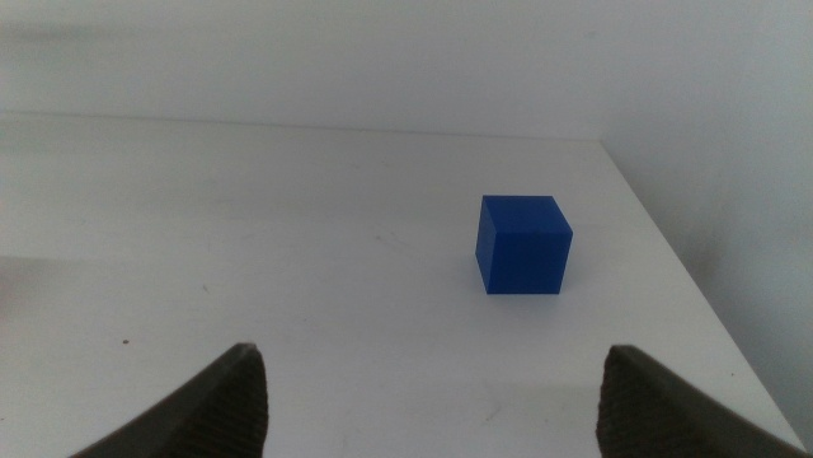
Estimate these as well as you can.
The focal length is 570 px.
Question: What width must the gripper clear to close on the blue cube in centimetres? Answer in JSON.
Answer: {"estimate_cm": 6.7}

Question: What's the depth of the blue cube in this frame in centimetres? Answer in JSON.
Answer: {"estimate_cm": 38.1}

